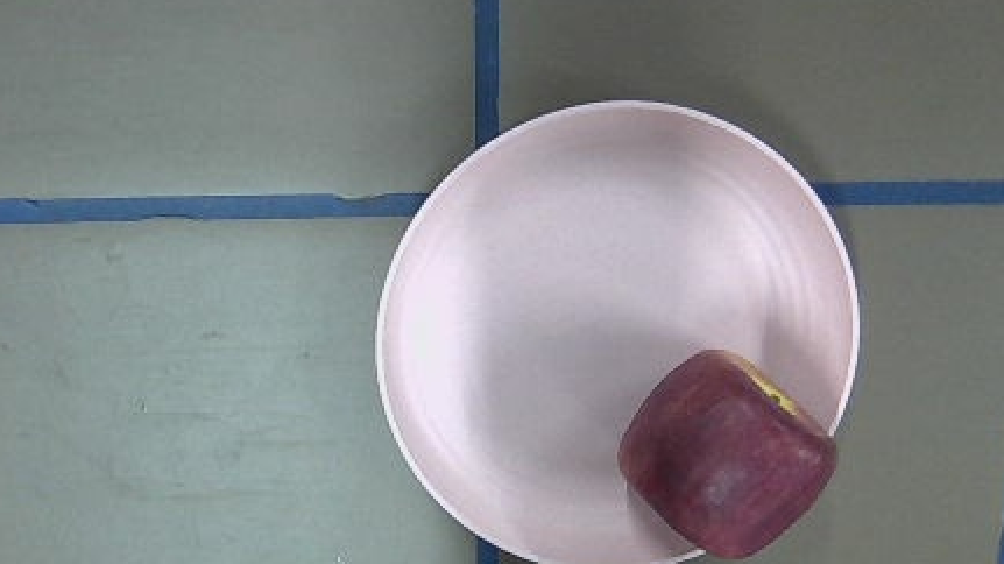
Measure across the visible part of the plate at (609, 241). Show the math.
Physical size ≈ 19.5 cm
Edges: (431, 494), (791, 166)
Size in the image = √((791 - 431)² + (494 - 166)²) = 487 px
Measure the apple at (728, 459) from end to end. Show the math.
Physical size ≈ 7.3 cm
Edges: (656, 387), (793, 524)
Size in the image = √((793 - 656)² + (524 - 387)²) = 194 px
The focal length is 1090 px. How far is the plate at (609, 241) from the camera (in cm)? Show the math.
Depth = focal length · physical size / size in the image = 1090 · 19.5 / 487 = 43.6 cm
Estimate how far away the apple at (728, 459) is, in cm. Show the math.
Depth = focal length · physical size / size in the image = 1090 · 7.3 / 194 = 41.0 cm
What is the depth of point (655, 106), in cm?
41.8
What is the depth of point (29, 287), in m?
0.46
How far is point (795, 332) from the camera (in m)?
0.46
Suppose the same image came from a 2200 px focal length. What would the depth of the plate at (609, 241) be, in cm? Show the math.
Depth = focal length · physical size / size in the image = 2200 · 19.5 / 487 = 88.1 cm
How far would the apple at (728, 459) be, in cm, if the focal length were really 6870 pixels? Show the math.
Depth = focal length · physical size / size in the image = 6870 · 7.3 / 194 = 258.5 cm
